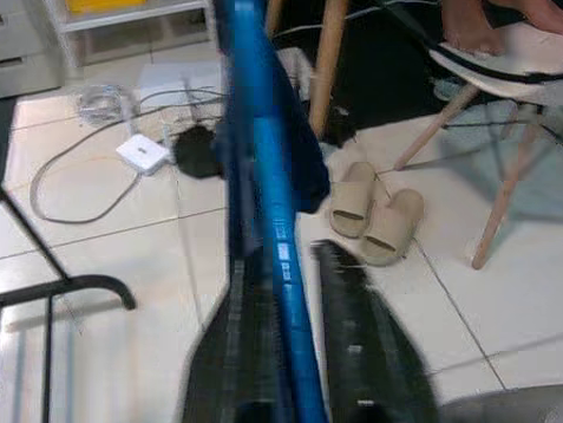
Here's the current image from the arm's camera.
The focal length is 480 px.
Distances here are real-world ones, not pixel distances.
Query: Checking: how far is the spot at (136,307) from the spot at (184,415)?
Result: 41.9 inches
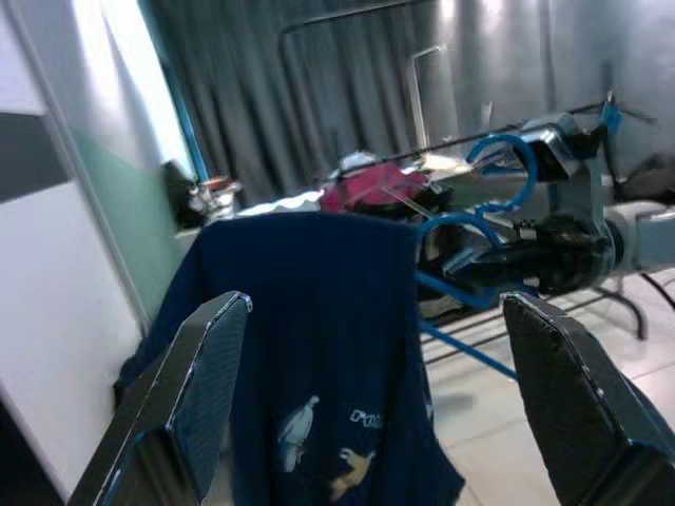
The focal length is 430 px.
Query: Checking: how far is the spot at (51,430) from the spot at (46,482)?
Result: 3.9 inches
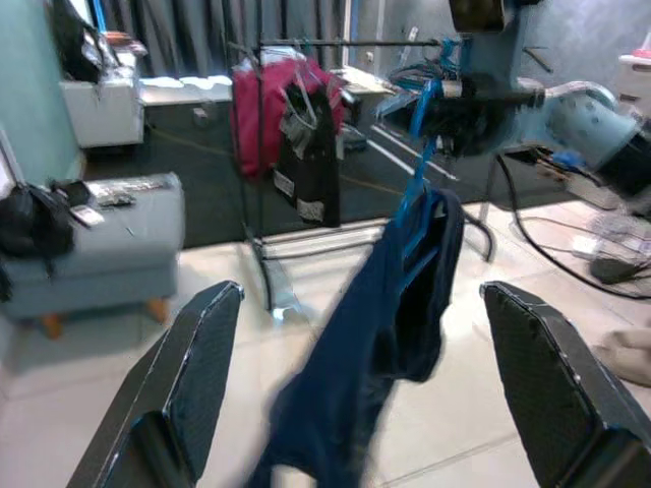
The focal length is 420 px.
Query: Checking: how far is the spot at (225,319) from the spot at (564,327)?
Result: 2.9 inches
